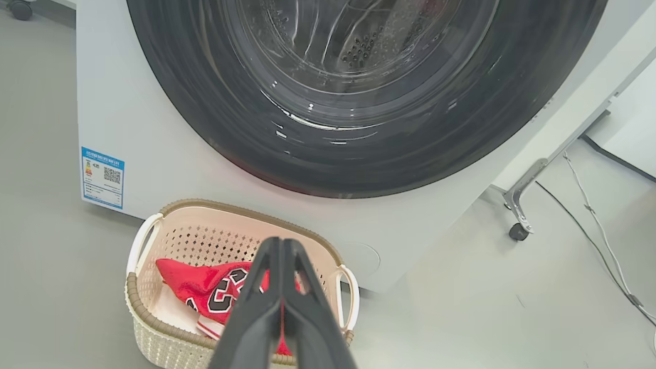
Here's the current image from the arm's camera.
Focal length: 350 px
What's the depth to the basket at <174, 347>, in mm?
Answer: 352 millimetres
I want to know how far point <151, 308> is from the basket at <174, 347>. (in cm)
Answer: 12.2 centimetres
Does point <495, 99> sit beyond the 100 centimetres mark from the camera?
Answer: no
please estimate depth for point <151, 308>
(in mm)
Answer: 446 millimetres
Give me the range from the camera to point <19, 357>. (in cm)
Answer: 35.4 centimetres
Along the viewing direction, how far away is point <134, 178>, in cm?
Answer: 51.0 centimetres
